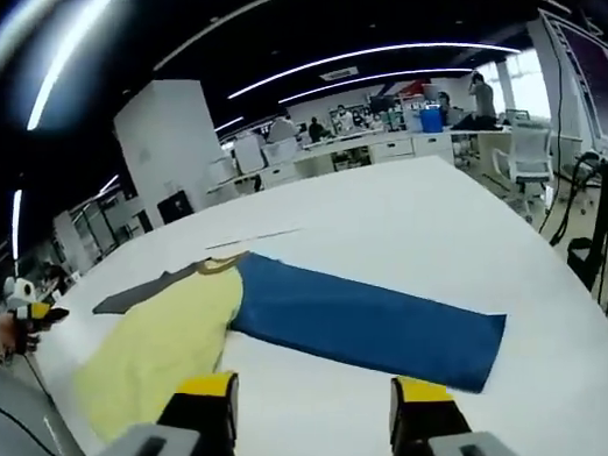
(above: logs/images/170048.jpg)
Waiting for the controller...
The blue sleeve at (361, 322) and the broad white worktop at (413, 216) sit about 28.6 centimetres from each other.
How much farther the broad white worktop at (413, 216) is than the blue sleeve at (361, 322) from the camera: 20.7 centimetres.
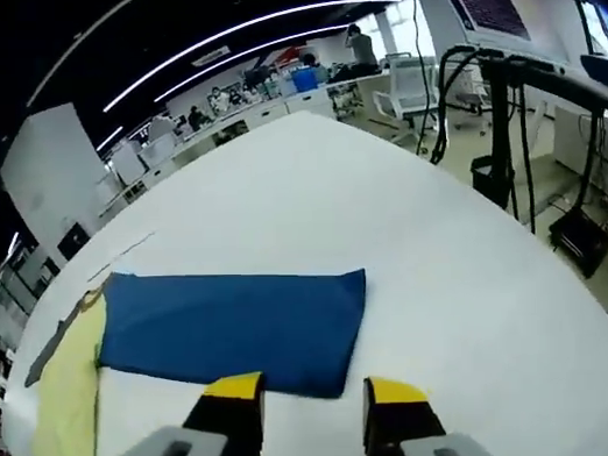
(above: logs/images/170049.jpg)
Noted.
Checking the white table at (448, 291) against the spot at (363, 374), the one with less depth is the spot at (363, 374).
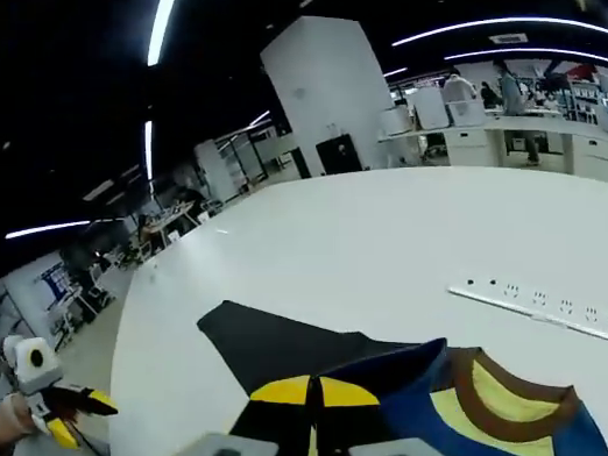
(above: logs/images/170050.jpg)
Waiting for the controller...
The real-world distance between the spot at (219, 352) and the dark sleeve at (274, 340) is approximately 9.8 centimetres.
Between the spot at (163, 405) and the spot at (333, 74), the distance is 295.9 centimetres.
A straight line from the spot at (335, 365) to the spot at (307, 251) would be 31.9 centimetres long.
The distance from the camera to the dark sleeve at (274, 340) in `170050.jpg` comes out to 31.8 centimetres.
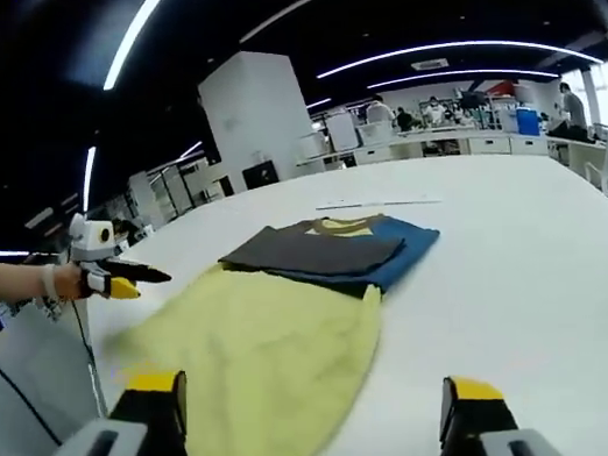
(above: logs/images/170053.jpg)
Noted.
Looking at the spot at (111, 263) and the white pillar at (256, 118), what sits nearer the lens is the spot at (111, 263).
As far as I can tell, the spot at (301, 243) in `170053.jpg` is 40.0 centimetres from the camera.
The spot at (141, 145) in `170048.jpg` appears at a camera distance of 264.7 centimetres.
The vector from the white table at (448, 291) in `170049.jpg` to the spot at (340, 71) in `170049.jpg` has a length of 272.5 centimetres.
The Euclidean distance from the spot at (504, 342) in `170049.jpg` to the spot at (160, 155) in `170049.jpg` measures 260.0 centimetres.
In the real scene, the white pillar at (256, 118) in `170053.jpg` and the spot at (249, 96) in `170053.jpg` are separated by 33.1 centimetres, point to point.
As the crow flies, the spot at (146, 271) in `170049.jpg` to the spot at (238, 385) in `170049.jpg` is 33.2 centimetres.
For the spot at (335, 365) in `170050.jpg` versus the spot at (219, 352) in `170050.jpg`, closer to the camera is the spot at (335, 365) in `170050.jpg`.
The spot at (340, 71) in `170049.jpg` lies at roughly 222.2 centimetres from the camera.
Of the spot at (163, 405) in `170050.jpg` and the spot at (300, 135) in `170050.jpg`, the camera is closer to the spot at (163, 405) in `170050.jpg`.
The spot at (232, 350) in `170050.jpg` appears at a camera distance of 32.6 centimetres.
